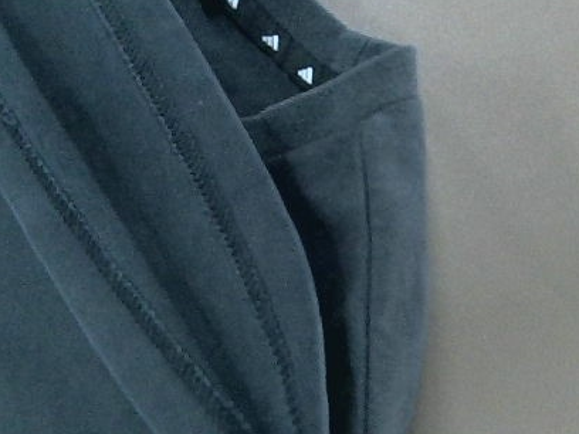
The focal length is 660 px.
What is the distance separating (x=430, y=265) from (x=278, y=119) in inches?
2.59

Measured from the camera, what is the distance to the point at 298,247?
0.180 metres

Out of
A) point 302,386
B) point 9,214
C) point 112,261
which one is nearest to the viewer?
point 302,386

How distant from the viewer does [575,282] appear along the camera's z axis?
0.668 feet

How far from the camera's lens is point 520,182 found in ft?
0.681

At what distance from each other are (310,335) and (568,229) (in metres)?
0.092

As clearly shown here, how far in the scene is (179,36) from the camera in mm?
202

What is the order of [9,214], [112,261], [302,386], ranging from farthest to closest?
[9,214], [112,261], [302,386]

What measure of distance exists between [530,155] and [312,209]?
0.072 m

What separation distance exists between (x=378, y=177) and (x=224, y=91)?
5.9 cm

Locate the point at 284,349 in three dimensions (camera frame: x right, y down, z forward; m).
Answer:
(-0.001, 0.035, 0.171)

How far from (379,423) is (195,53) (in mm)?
121

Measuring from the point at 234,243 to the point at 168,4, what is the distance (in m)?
0.080

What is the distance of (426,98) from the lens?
0.697 ft

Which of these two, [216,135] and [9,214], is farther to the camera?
[9,214]

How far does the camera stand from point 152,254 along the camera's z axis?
7.40 inches

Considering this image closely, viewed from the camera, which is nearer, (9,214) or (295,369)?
(295,369)

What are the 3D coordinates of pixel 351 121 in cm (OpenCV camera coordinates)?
(1.8, -2.8, 19.5)

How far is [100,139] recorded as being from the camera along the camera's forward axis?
0.649 feet

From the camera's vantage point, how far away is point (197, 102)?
194 mm

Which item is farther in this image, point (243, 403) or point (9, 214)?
point (9, 214)

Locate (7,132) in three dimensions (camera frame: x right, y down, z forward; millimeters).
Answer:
(-89, -27, 205)

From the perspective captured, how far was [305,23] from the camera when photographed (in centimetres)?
21.1
